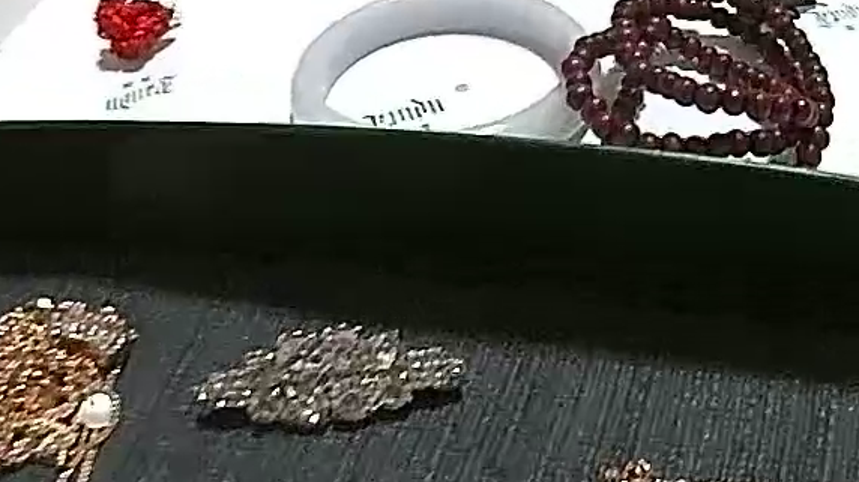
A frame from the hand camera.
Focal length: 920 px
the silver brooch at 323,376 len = 1.7 inches
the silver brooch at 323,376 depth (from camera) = 5.9 inches
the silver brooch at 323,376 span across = 0.6 inches
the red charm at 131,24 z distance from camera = 8.9 inches
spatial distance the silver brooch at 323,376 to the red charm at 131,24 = 5.2 inches
